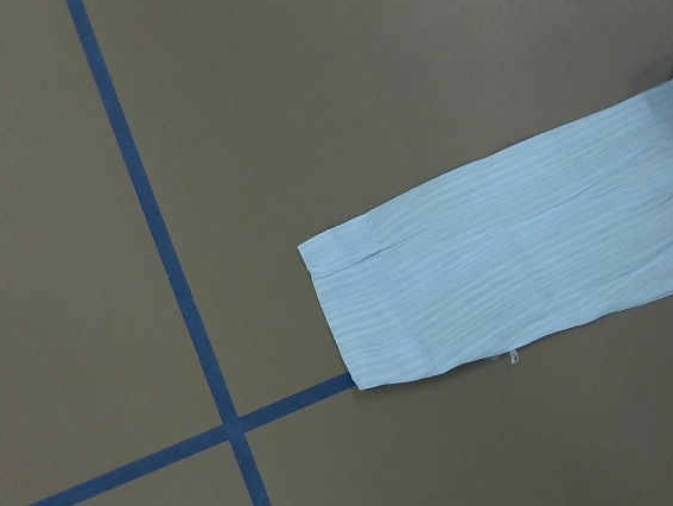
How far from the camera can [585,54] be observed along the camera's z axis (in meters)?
0.377

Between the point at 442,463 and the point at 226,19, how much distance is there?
319 mm

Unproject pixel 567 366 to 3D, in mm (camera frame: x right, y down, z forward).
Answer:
(148, 73, 349)

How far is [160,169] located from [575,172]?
271 mm

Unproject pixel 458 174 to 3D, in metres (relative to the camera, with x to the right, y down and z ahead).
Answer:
(0.080, -0.052, 0.362)

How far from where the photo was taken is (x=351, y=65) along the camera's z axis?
36.9 centimetres

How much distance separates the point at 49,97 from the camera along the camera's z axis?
35.9 centimetres

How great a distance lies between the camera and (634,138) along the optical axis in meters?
0.369

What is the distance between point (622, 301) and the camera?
1.162 ft

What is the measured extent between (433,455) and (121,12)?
0.349 m

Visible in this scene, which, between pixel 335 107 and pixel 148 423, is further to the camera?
pixel 335 107

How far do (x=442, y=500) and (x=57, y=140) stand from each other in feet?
1.081

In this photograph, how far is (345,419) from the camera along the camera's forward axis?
0.341m

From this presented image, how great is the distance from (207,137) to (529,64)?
22.3cm

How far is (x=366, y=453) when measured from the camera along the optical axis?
339 millimetres

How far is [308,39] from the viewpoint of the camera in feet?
1.216

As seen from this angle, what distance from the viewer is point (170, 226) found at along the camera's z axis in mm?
351

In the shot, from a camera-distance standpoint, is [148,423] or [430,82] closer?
[148,423]

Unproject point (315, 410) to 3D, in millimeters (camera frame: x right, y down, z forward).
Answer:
(-13, 97, 341)

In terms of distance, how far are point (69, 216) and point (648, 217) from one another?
37.5cm

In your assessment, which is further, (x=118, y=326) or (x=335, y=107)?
(x=335, y=107)
